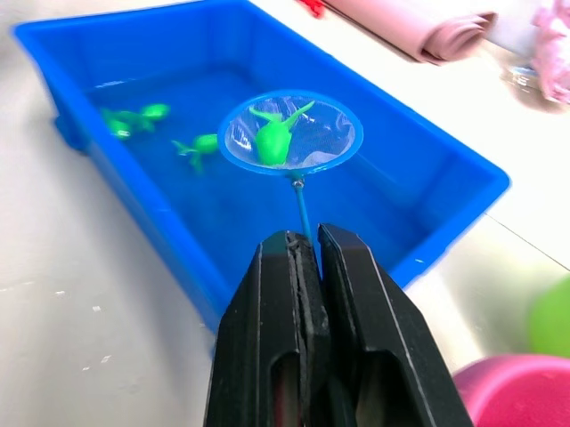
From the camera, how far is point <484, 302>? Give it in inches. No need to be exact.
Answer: 10 inches.
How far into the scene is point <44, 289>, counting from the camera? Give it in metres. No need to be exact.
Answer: 0.21 metres.
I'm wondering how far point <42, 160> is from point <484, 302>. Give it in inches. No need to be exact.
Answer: 14 inches.
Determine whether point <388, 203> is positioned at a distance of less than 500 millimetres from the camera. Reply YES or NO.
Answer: YES.
